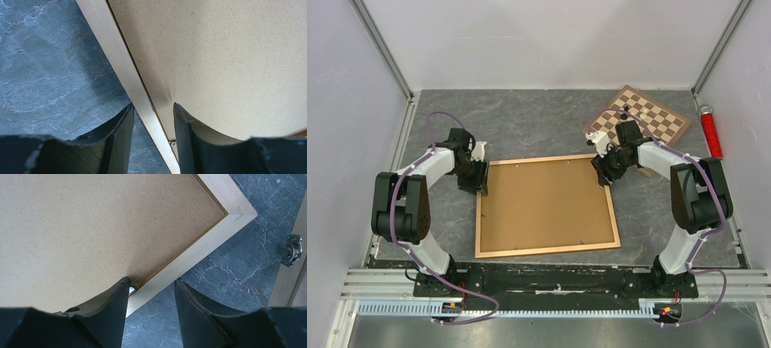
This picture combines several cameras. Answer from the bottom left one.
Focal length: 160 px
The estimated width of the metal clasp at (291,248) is 2.3 centimetres.
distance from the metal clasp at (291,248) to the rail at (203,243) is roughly 6.5 centimetres
